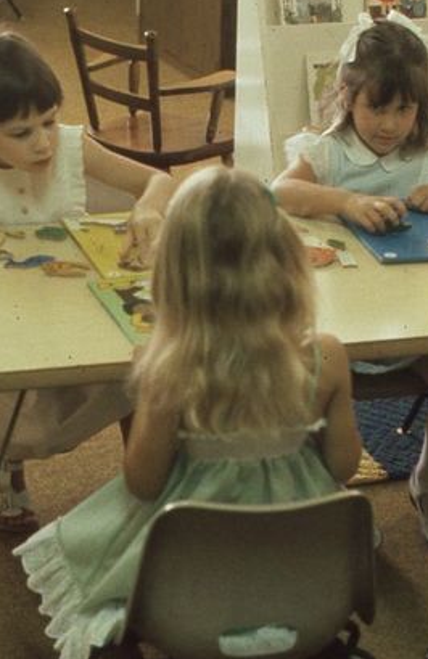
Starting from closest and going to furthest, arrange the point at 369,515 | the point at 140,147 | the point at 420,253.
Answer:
1. the point at 369,515
2. the point at 420,253
3. the point at 140,147

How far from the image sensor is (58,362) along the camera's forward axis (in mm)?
2142

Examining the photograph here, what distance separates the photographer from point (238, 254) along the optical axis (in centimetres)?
195

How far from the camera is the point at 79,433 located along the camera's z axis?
8.74 feet

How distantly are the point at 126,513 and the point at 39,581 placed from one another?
0.17 meters

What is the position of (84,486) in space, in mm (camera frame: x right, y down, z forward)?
(-261, 316, 3182)

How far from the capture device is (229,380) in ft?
6.47

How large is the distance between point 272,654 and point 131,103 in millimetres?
2257

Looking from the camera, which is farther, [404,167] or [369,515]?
[404,167]

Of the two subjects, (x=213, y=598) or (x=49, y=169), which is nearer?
(x=213, y=598)

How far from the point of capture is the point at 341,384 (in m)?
2.08

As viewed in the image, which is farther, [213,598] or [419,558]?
[419,558]

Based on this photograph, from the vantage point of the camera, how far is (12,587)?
2820 mm

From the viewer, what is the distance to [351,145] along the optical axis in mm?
2864

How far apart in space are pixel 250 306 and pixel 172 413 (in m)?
0.17

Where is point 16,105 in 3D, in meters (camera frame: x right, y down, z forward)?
(-0.33, -0.38, 2.64)

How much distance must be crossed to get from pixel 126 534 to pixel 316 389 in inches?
13.3

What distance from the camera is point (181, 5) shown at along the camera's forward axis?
629cm

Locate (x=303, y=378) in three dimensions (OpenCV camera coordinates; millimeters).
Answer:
(115, 63, 2012)

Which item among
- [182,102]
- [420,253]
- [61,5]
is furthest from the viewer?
[61,5]

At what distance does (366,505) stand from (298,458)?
243 millimetres

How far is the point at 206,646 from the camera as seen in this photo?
1.96 meters

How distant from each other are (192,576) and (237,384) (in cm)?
24
